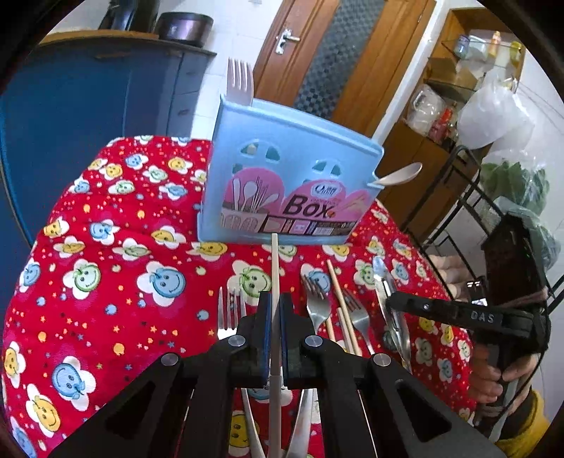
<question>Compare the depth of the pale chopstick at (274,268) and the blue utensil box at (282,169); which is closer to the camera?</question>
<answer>pale chopstick</answer>
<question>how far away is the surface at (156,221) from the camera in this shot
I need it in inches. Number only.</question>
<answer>8.3</answer>
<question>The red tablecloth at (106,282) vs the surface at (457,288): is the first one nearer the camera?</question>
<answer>Yes</answer>
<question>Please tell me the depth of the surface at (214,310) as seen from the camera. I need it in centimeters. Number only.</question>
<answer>16.2</answer>
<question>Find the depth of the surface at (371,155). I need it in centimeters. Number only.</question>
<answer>17.8</answer>
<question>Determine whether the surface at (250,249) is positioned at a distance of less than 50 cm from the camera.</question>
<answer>Yes</answer>
